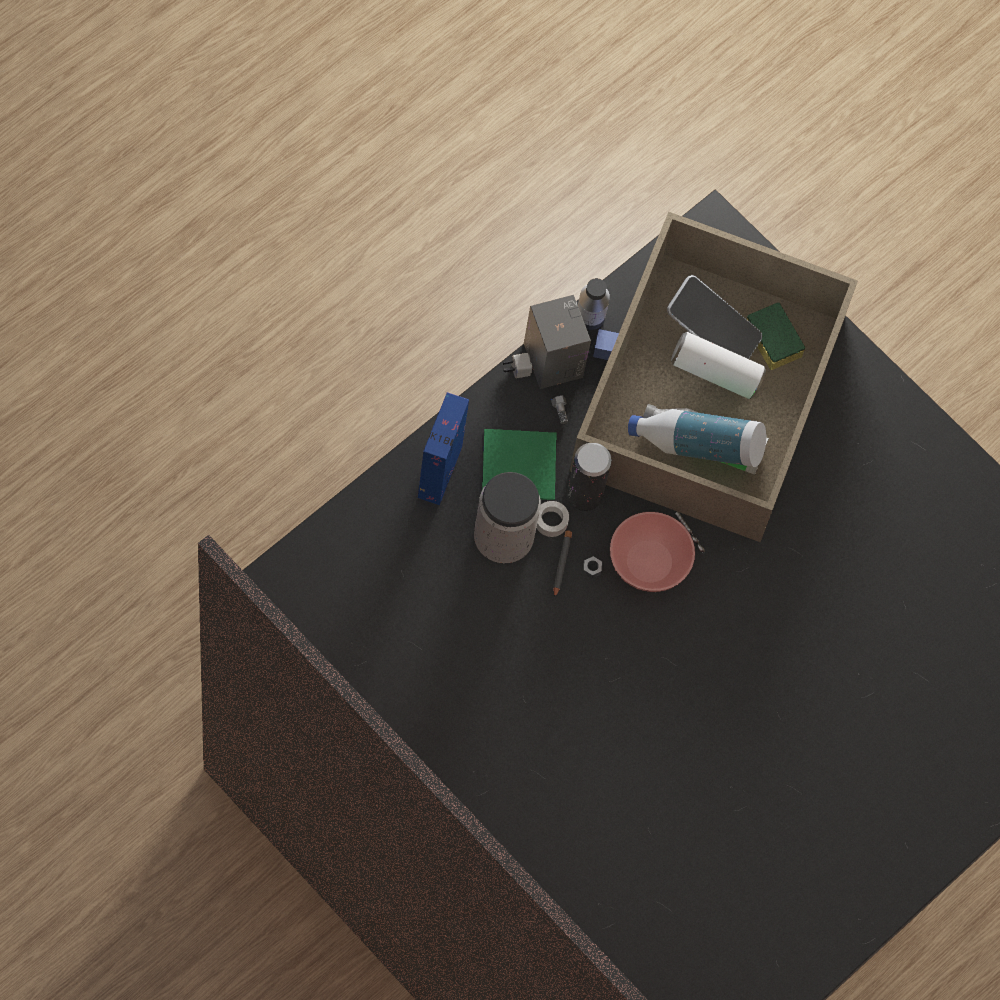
The segment joining the bottle at (703, 436) and the box at (443, 448) has a length of 38 centimeters.
The camera sees the bottle at (703, 436) at a depth of 496 centimeters.
distance from the surface at (517, 208) to the cube at (605, 344) is roughly 104 centimeters
The photo places the surface at (729, 539) at a depth of 504 centimeters.
